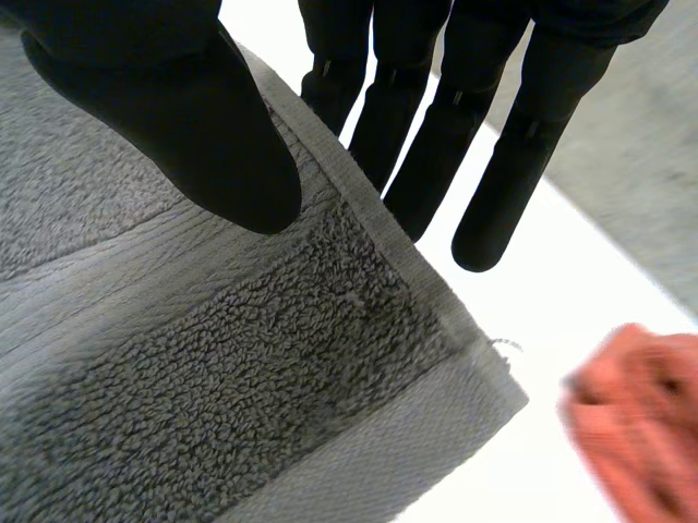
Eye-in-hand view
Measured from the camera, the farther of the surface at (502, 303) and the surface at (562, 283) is the surface at (562, 283).
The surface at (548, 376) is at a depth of 30.9 cm.
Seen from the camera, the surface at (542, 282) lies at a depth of 39.7 cm.
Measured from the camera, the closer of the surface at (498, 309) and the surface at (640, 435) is the surface at (640, 435).
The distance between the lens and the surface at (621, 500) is 25.7 cm.
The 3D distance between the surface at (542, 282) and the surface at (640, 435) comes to 16.0 cm.
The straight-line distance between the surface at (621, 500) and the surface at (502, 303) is 14.5 cm.
